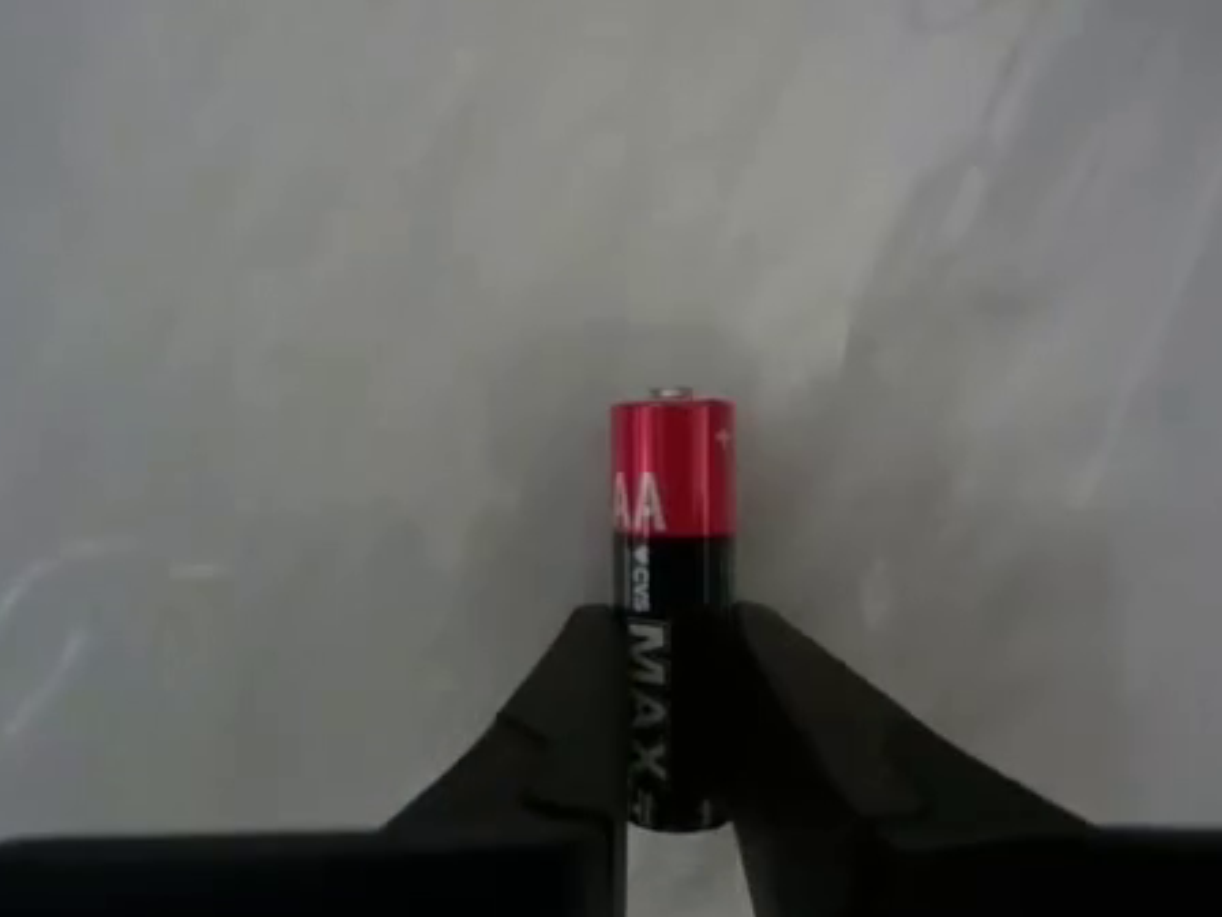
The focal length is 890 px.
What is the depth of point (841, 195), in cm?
11.2
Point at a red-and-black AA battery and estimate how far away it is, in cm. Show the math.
Pixel: (672, 429)
Endpoints: (673, 388), (673, 831)
Size in the image = 831 − 388 = 443 px
Physical size ≈ 4.8 cm
Distance from the camera = focal length × physical size ÷ size in the image = 890 × 4.8 ÷ 443 = 9.6 cm
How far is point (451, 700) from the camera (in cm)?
11.6
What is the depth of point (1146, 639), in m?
0.11
